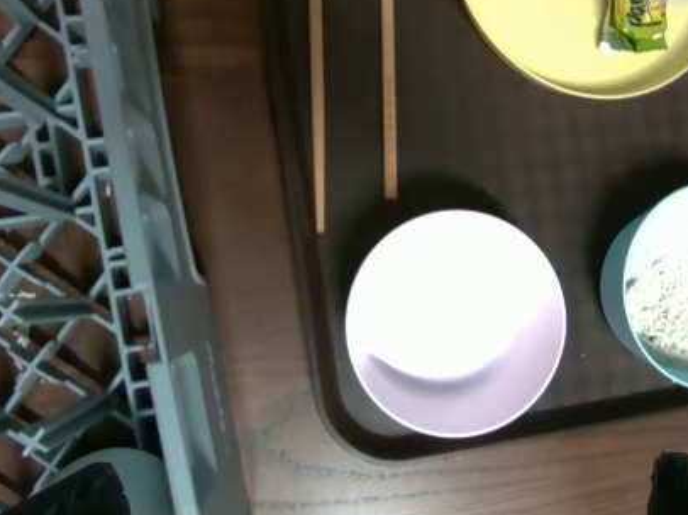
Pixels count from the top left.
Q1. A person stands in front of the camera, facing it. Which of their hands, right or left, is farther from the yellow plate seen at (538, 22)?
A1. Right

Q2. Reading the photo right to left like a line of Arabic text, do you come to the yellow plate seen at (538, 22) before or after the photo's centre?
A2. Before

